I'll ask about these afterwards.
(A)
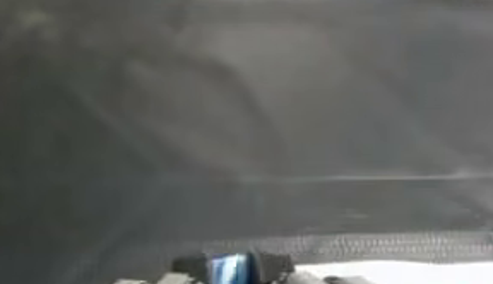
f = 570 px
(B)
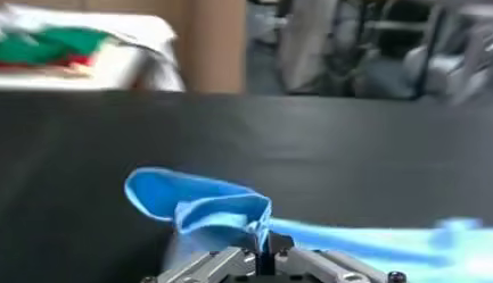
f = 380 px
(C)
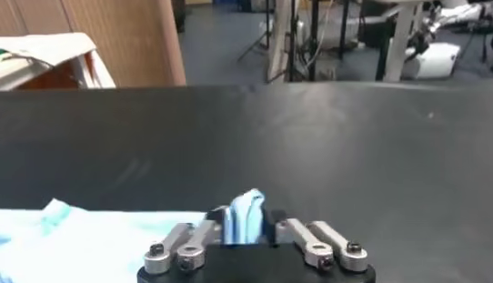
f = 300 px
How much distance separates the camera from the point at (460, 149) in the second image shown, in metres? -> 0.494 metres
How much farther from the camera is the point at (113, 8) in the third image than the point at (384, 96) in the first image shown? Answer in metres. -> 1.333 metres
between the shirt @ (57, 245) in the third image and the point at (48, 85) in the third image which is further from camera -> The point at (48, 85) in the third image
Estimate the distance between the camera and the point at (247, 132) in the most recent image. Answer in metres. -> 0.393 metres
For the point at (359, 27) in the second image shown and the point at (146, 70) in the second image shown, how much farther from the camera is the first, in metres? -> 1.065 metres
